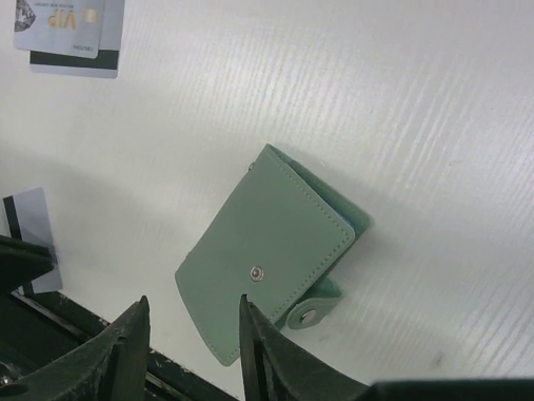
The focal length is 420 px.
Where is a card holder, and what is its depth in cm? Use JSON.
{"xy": [283, 229], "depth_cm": 21.2}
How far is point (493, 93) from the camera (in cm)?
19.5
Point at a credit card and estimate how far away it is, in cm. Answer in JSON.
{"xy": [50, 26], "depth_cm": 30.1}
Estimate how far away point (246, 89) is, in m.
0.246
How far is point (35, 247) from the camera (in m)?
0.311
